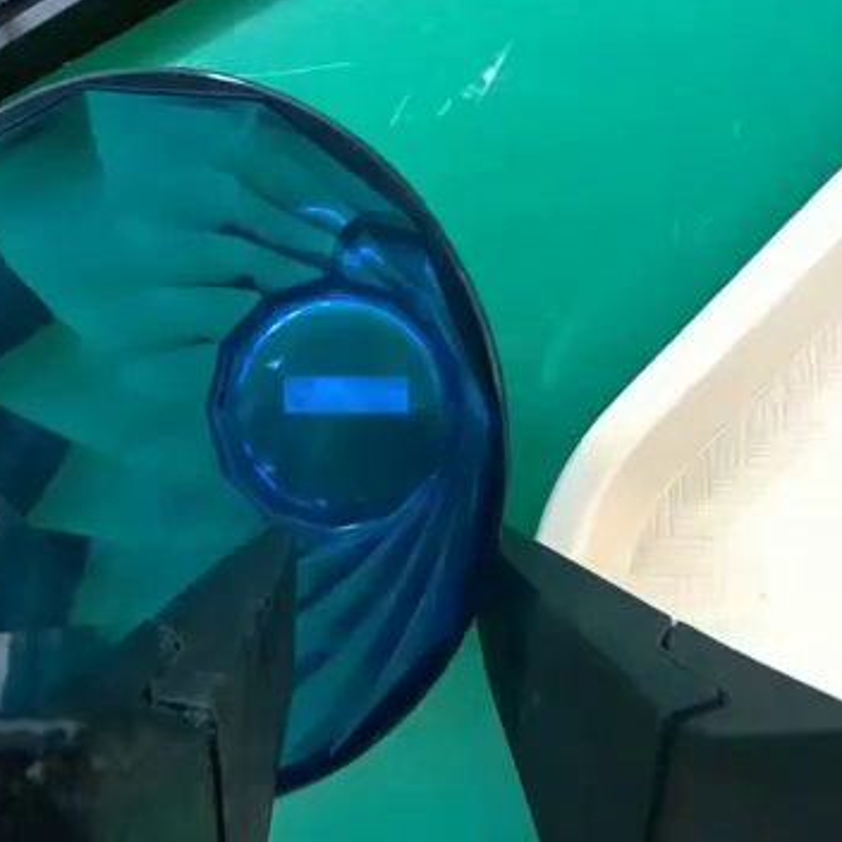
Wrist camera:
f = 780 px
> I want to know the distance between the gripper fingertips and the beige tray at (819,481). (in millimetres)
112
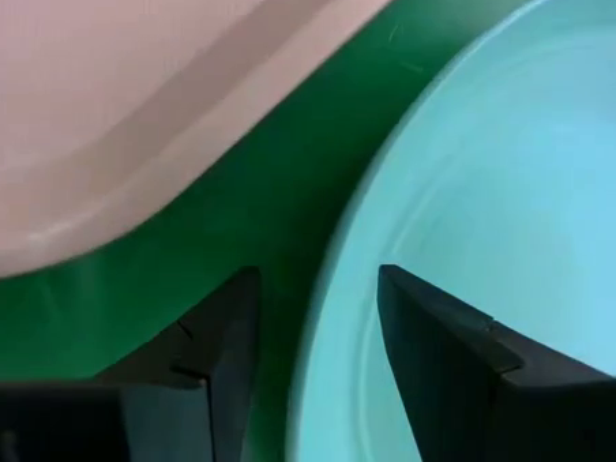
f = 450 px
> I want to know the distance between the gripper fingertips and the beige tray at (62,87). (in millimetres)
84
